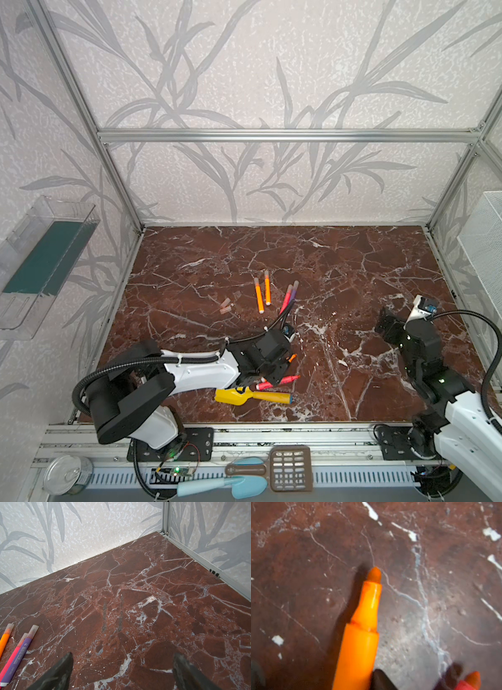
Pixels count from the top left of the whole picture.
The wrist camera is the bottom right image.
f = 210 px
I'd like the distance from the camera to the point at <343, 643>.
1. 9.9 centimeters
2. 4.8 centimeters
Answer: 1
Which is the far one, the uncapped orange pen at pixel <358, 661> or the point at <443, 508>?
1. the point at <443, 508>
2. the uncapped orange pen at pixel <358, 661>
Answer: 1
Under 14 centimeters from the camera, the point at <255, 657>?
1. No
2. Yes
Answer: 2
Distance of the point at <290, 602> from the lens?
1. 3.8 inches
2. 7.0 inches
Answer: 1
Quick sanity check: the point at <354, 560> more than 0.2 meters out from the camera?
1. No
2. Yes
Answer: 1
